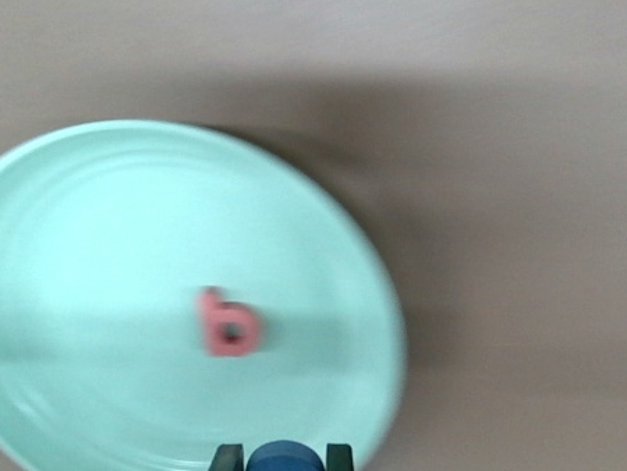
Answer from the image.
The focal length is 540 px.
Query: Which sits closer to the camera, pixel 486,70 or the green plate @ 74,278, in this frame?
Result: Pixel 486,70
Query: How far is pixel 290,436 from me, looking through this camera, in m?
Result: 0.251 m
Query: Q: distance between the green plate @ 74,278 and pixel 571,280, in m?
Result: 0.215 m
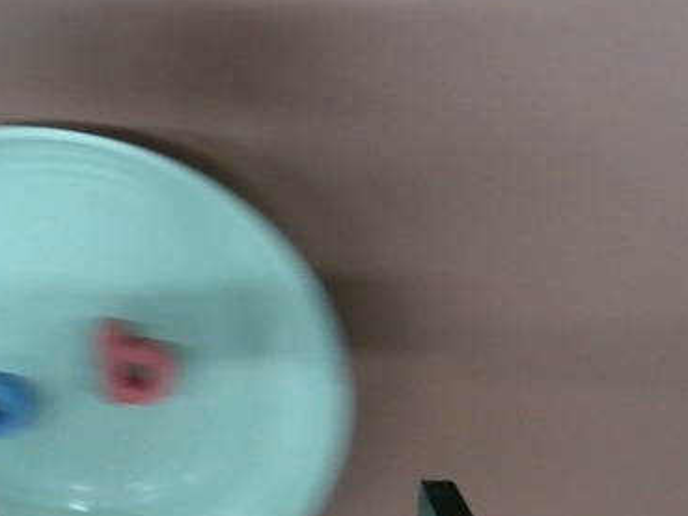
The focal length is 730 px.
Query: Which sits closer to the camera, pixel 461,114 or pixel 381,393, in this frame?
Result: Pixel 461,114
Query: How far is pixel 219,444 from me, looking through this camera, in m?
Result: 0.269 m
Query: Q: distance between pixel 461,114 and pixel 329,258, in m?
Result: 0.065 m
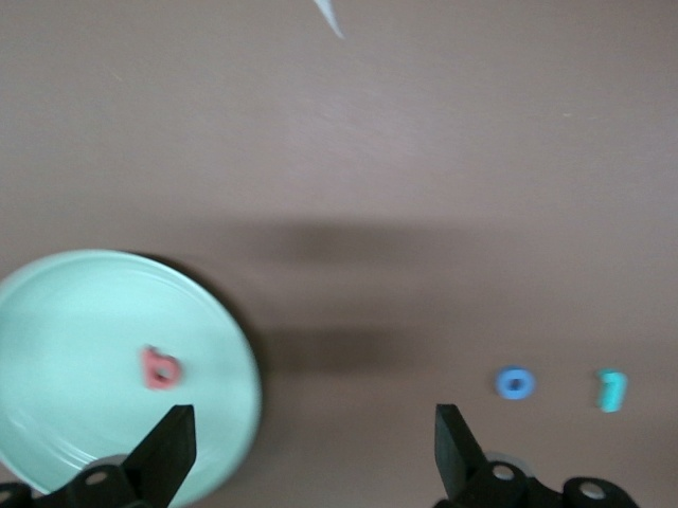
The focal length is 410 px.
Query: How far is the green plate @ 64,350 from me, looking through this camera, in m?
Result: 0.296 m
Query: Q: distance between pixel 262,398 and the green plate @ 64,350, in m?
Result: 0.148 m
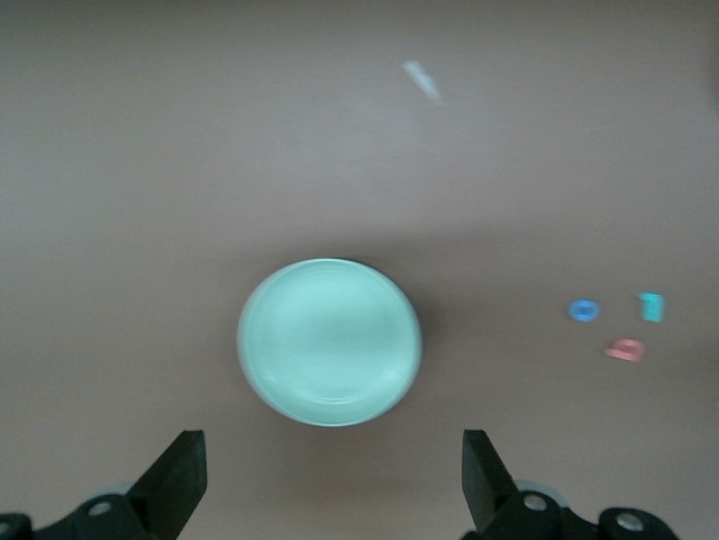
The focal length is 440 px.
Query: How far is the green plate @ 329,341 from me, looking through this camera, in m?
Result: 0.502 m
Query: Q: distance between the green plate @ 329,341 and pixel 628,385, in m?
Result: 0.356 m
